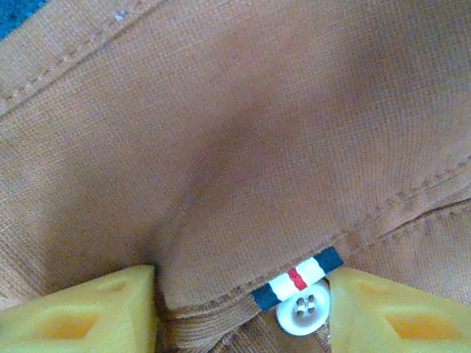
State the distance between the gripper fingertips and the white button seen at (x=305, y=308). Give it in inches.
0.6 in.
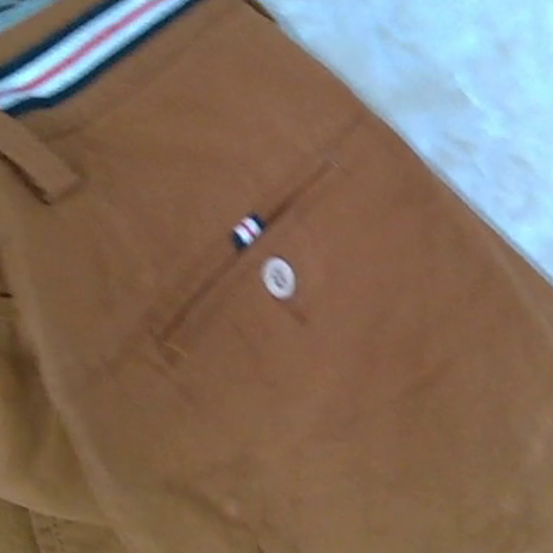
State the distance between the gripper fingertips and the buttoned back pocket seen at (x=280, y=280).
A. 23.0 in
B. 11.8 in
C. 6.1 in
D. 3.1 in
C
